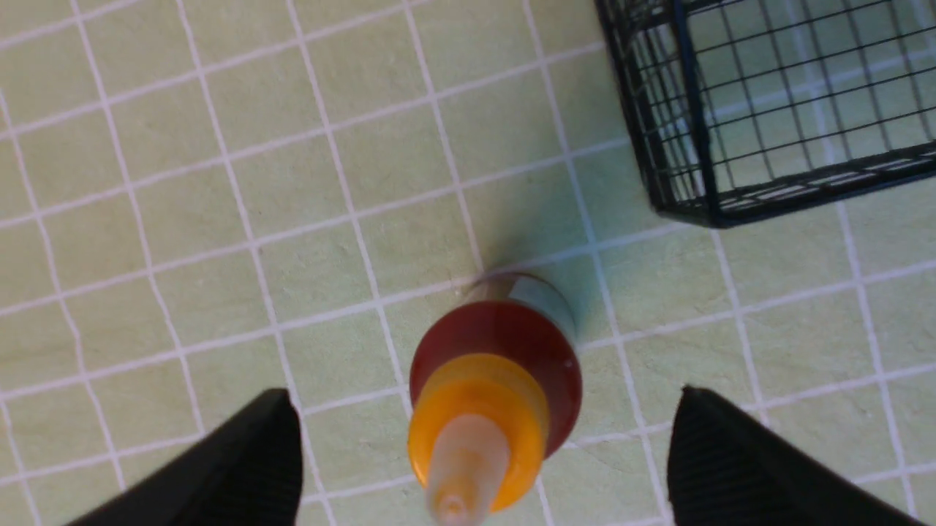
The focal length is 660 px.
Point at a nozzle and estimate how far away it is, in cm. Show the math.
Location: (469, 461)
Edge pixels: (430, 462), (501, 482)
Apparent size = sqrt((501 - 430)^2 + (482 - 462)^2) = 74 px
True size ≈ 1.4 cm
Depth = focal length * true size / apparent size = 660 * 1.4 / 74 = 12.5 cm
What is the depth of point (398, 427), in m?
0.29
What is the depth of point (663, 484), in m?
0.28
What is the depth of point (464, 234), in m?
0.28
